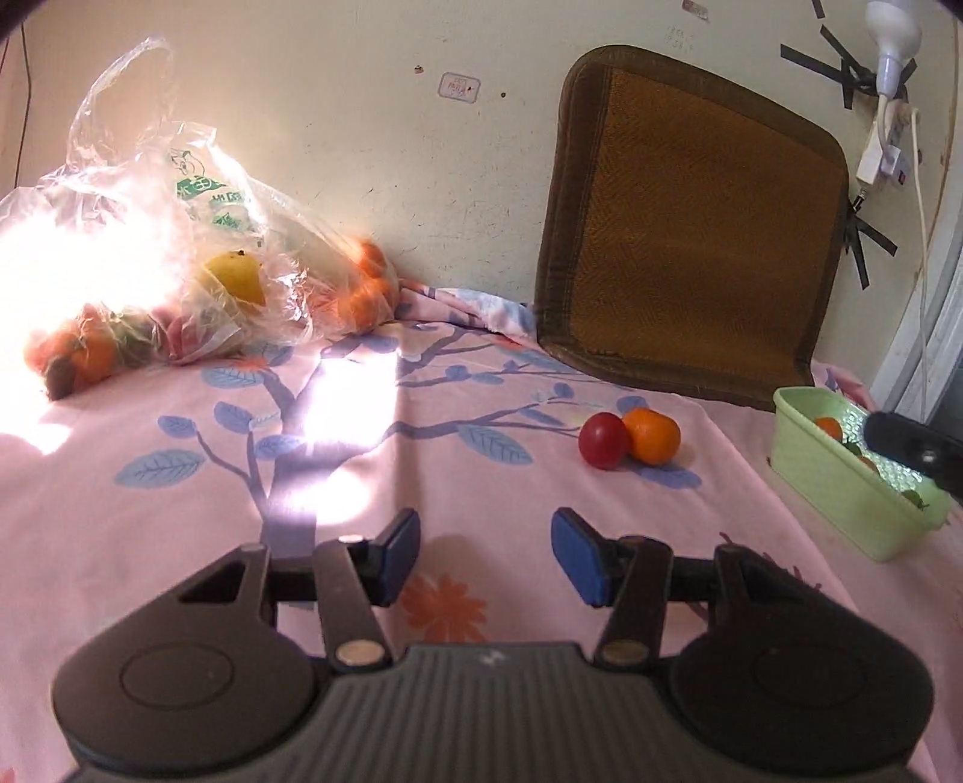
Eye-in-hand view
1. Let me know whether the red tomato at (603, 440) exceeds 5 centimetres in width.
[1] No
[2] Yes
1
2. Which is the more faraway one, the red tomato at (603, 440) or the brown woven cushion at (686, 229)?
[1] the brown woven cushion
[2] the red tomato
1
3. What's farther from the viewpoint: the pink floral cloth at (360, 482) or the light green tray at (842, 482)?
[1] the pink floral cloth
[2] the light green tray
2
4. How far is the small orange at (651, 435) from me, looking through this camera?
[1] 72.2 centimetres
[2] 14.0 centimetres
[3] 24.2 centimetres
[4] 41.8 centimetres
3
